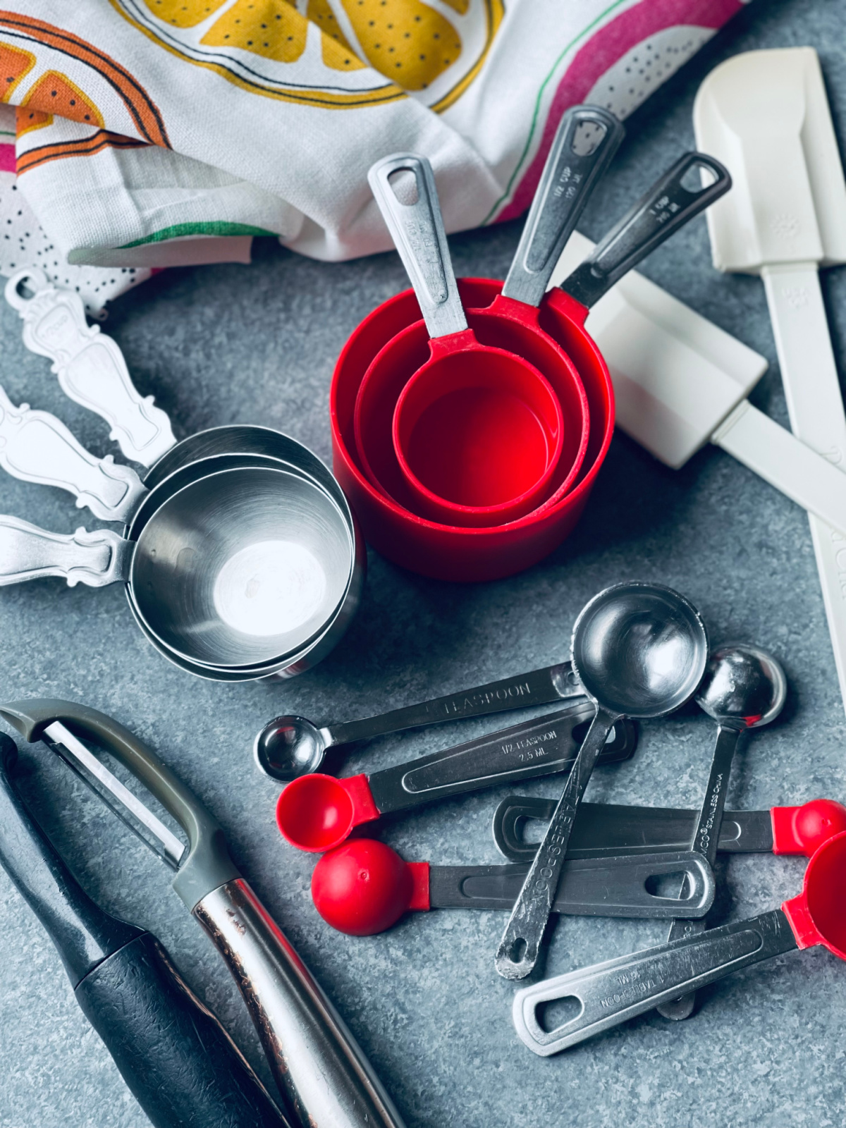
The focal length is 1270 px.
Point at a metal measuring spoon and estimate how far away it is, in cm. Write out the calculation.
Pixel: (620, 682)
Edge pixels: (505, 976), (663, 586)
Size in pixels = sqrt((663 - 505)**2 + (976 - 586)**2) = 421 px
Actual size ~ 13.7 cm
Depth = focal length * actual size / size in pixels = 1270 * 13.7 / 421 = 41.3 cm
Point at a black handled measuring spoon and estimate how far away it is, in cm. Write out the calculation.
Pixel: (439, 776)
Edge pixels: (276, 823), (629, 722)
Size in pixels = sqrt((629 - 276)**2 + (823 - 722)**2) = 367 px
Actual size ~ 11.8 cm
Depth = focal length * actual size / size in pixels = 1270 * 11.8 / 367 = 40.8 cm
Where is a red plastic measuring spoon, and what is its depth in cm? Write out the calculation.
Pixel: (423, 885)
Edge pixels: (311, 885), (710, 885)
Size in pixels = 710 - 311 = 399 px
Actual size ~ 12.6 cm
Depth = focal length * actual size / size in pixels = 1270 * 12.6 / 399 = 40.1 cm
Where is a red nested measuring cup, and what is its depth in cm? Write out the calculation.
Pixel: (465, 383)
Edge pixels: (390, 157), (509, 519)
Size in pixels = sqrt((509 - 390)**2 + (519 - 157)**2) = 381 px
Actual size ~ 12.5 cm
Depth = focal length * actual size / size in pixels = 1270 * 12.5 / 381 = 41.7 cm
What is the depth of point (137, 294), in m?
0.45
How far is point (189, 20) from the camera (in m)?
0.41
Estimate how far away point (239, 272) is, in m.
0.45
